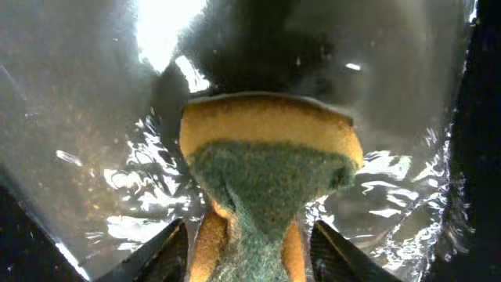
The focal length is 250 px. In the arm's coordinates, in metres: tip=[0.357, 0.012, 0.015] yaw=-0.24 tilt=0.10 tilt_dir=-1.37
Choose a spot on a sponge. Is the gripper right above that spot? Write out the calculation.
Sponge: pixel (269, 149)
Where the gripper would land: (246, 200)
Error right in the image: about 0.005 m
Error up in the image: about 0.042 m
Image right, in the arm's axes = (cos(yaw), sin(yaw)) = (cos(-0.24), sin(-0.24)) = (0.971, -0.238)
Image up, in the arm's axes = (-sin(yaw), cos(yaw)) = (0.238, 0.971)
Move = error right * image right + error up * image up = 0.005 * (0.971, -0.238) + 0.042 * (0.238, 0.971) = (0.015, 0.040) m
New position = tip + move = (0.357, 0.012) + (0.015, 0.040) = (0.372, 0.052) m
Length of the move = sqrt(0.015^2 + 0.040^2) = 0.043 m
Lined up (within 0.02 m)? 0.043 >= 0.02, so no
